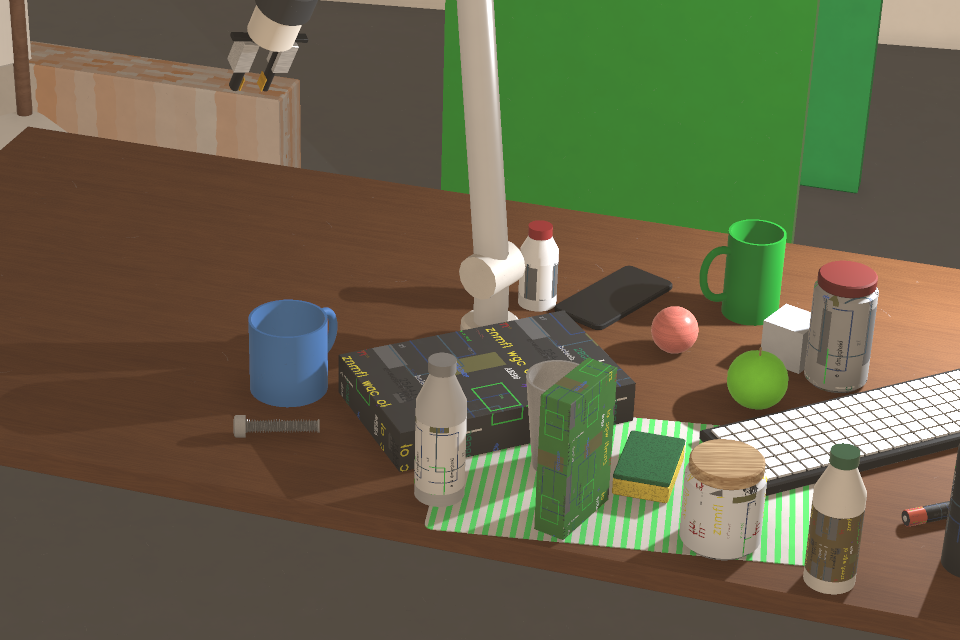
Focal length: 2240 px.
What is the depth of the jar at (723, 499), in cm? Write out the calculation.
True size ~ 12.5 cm
Edges: (718, 559), (729, 439)
Size in the image = sqrt((729 - 718)**2 + (559 - 439)**2) = 121 px
Depth = focal length * true size / size in the image = 2240 * 12.5 / 121 = 231.4 cm
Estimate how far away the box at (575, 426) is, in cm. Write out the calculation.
True size ~ 18.3 cm
Edges: (568, 534), (580, 363)
Size in the image = sqrt((580 - 568)**2 + (534 - 363)**2) = 171 px
Depth = focal length * true size / size in the image = 2240 * 18.3 / 171 = 239.7 cm
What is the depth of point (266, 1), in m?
2.670
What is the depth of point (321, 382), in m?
2.584
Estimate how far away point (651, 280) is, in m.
2.853
